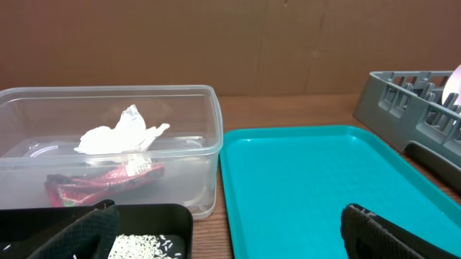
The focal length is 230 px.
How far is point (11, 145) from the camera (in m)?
0.359
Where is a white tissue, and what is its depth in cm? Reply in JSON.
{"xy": [127, 139], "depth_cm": 34.3}
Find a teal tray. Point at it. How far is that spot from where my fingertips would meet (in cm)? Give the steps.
Where the fingertips would meet: pixel (229, 213), depth: about 9.5 cm
Teal tray: pixel (301, 171), depth: about 37.4 cm
Ahead = object depth - fingertip depth = 37.4 - 9.5 = 27.9 cm
Right of the fingertips: about 11.3 cm
Down from the fingertips: about 3.2 cm
Total distance = sqrt(ahead^2 + right^2 + down^2) = sqrt(27.9^2 + 11.3^2 + 3.2^2) = 30.3 cm
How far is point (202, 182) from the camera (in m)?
0.263
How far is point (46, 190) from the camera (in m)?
0.236
